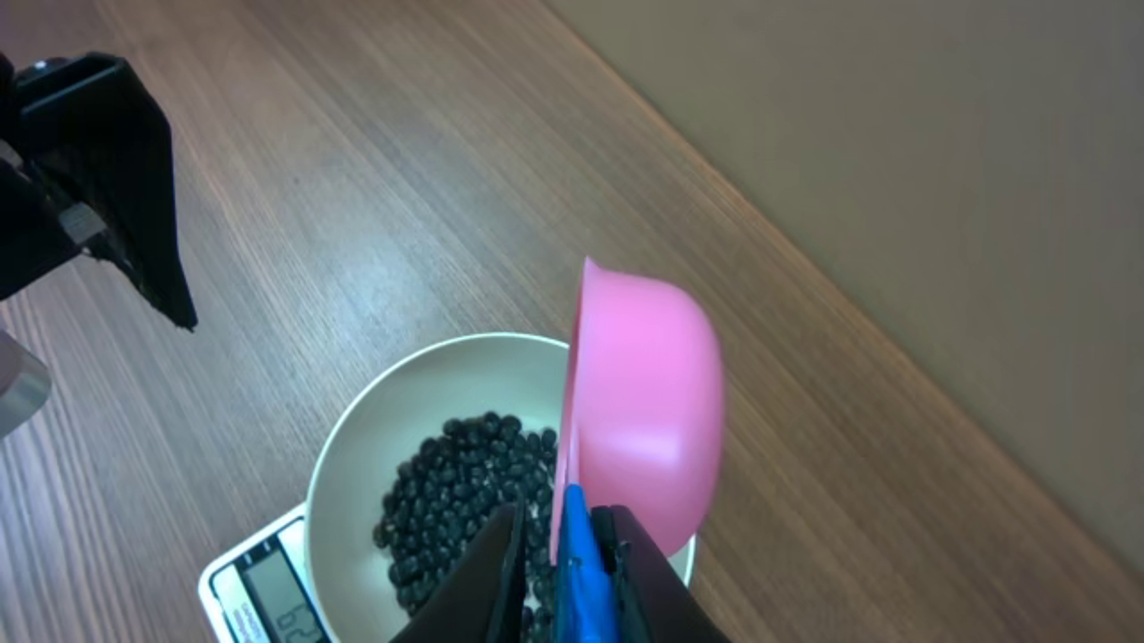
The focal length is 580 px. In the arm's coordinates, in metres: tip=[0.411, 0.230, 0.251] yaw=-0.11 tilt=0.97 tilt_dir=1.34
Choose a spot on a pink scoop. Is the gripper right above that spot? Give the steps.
Pink scoop: pixel (621, 467)
Spot straight below the gripper: (565, 532)
Gap right in the picture: about 0.013 m
Gap up in the picture: about 0.016 m
Picture right, in the arm's axes = (cos(yaw), sin(yaw)) = (cos(-0.11), sin(-0.11)) = (0.994, -0.110)
Picture up, in the arm's axes = (-sin(yaw), cos(yaw)) = (0.110, 0.994)
Move = gap right * picture right + gap up * picture up = 0.013 * (0.994, -0.110) + 0.016 * (0.110, 0.994) = (0.015, 0.014) m
Goal = tip + move = (0.411, 0.230) + (0.015, 0.014) = (0.426, 0.244) m
Length of the move = sqrt(0.015^2 + 0.014^2) = 0.021 m
Lined up (within 0.02 m)? 0.021 >= 0.02, so no
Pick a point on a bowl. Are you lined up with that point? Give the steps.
Bowl: pixel (494, 372)
Spot straight below the gripper: (565, 532)
Gap right in the picture: about -0.008 m
Gap up in the picture: about 0.117 m
Picture right, in the arm's axes = (cos(yaw), sin(yaw)) = (cos(-0.11), sin(-0.11)) = (0.994, -0.110)
Picture up, in the arm's axes = (-sin(yaw), cos(yaw)) = (0.110, 0.994)
Move = gap right * picture right + gap up * picture up = -0.008 * (0.994, -0.110) + 0.117 * (0.110, 0.994) = (0.005, 0.117) m
Goal = tip + move = (0.411, 0.230) + (0.005, 0.117) = (0.416, 0.347) m
Length of the move = sqrt(0.005^2 + 0.117^2) = 0.117 m
Lined up (within 0.02 m)? 0.117 >= 0.02, so no
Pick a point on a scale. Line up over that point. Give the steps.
Scale: pixel (256, 595)
Spot straight below the gripper: (565, 532)
Gap right in the picture: about -0.118 m
Gap up in the picture: about 0.010 m (measured in the arm's xy plane; from this camera angle, the point appears below the landing spot)
Picture right, in the arm's axes = (cos(yaw), sin(yaw)) = (cos(-0.11), sin(-0.11)) = (0.994, -0.110)
Picture up, in the arm's axes = (-sin(yaw), cos(yaw)) = (0.110, 0.994)
Move = gap right * picture right + gap up * picture up = -0.118 * (0.994, -0.110) + 0.010 * (0.110, 0.994) = (-0.116, 0.023) m
Goal = tip + move = (0.411, 0.230) + (-0.116, 0.023) = (0.295, 0.253) m
Length of the move = sqrt((-0.116)^2 + 0.023^2) = 0.118 m
Already lined up (within 0.02 m)? 0.118 >= 0.02, so no
